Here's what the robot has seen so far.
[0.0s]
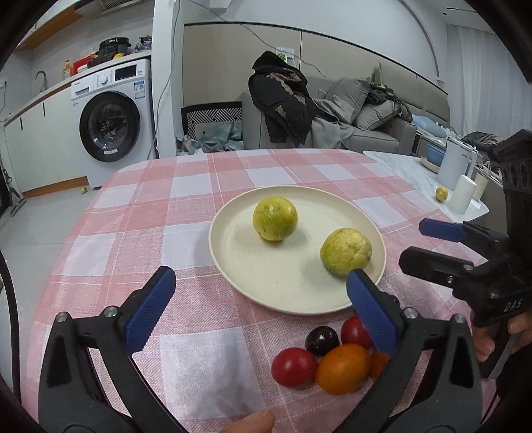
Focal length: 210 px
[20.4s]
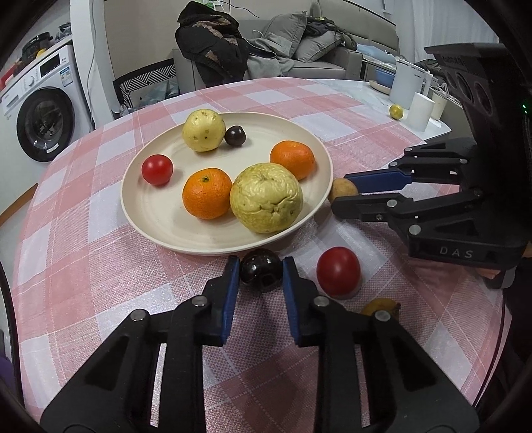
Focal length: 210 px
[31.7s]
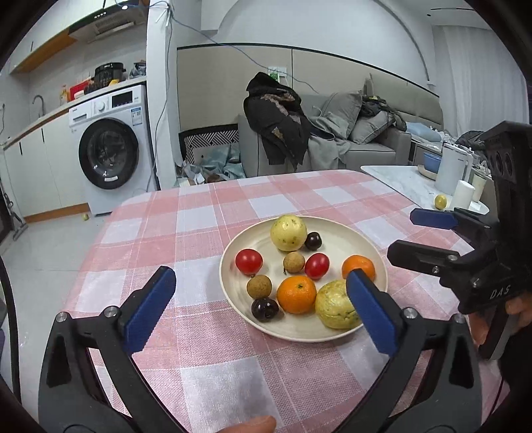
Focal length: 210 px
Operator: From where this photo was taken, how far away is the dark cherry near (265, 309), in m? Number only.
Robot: 0.172
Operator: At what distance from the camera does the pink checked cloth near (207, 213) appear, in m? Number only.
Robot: 0.373
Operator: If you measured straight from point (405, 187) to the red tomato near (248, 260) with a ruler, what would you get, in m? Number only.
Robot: 0.805
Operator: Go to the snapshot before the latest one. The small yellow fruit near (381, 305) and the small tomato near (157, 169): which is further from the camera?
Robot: small tomato
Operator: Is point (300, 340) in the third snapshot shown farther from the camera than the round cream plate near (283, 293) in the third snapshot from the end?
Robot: nope
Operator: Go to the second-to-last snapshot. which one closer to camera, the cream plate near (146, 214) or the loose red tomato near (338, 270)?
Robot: loose red tomato
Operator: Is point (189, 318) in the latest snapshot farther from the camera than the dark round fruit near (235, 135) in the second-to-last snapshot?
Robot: nope
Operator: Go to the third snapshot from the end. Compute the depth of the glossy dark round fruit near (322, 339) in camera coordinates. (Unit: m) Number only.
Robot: 0.122
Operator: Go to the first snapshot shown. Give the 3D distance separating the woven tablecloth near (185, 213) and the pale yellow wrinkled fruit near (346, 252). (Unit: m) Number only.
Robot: 0.214
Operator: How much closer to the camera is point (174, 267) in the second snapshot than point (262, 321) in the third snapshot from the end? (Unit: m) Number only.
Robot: 0.021
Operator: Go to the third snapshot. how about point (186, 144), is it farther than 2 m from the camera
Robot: nope
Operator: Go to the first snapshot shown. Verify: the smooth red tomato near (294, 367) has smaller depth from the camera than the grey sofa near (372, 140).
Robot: yep
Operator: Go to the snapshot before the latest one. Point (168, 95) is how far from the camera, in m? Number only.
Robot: 1.376
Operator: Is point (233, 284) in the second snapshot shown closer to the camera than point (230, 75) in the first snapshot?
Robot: yep
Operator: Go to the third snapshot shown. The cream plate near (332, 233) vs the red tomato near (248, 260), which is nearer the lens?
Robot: red tomato
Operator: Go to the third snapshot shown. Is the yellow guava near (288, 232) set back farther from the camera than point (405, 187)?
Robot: nope
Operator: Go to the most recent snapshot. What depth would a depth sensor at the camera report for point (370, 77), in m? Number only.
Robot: 1.677
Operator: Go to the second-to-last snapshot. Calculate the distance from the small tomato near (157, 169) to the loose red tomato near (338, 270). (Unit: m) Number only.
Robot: 0.169
